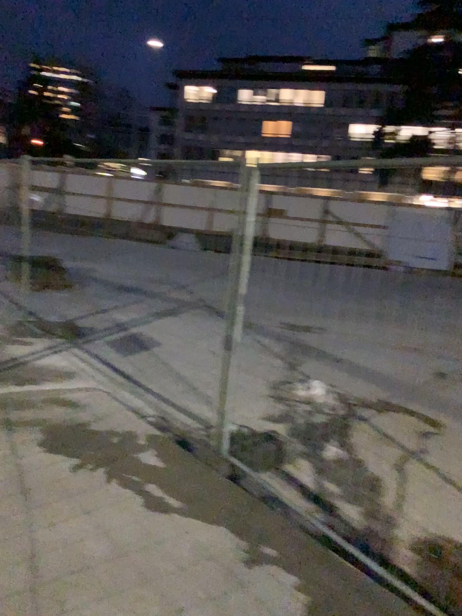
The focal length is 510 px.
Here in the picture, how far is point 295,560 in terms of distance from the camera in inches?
90.4

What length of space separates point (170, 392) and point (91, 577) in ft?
7.67

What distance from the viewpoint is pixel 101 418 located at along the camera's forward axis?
3.75 m

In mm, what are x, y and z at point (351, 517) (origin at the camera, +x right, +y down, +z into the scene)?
(688, 1228, 2904)

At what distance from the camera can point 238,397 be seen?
4480 millimetres

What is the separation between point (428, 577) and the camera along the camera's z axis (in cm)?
250

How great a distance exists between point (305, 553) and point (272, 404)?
6.69ft

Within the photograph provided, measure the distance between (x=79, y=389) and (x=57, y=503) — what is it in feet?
5.91

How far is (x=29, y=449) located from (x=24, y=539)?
985mm

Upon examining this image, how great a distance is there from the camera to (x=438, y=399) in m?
4.76

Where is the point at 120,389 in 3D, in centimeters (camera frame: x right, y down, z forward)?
(-94, 76, 440)

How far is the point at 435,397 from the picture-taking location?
15.8 feet

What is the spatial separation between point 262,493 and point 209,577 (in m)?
0.84

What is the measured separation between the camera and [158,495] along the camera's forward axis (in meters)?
2.73

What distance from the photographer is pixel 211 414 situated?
159 inches

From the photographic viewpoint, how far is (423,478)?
11.3ft

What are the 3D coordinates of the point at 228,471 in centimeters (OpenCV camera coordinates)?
(-1, 103, 308)
